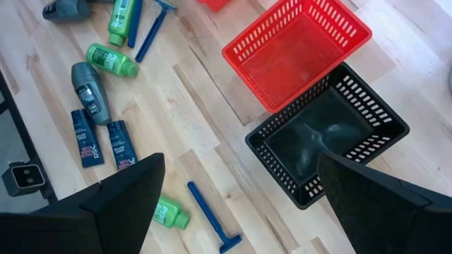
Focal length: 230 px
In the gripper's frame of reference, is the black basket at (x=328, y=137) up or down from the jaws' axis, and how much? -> You'd move 0.07m down.
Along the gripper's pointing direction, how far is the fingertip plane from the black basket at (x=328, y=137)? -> Looks like 0.20m.
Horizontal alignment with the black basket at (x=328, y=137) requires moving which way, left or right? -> Easy: right.
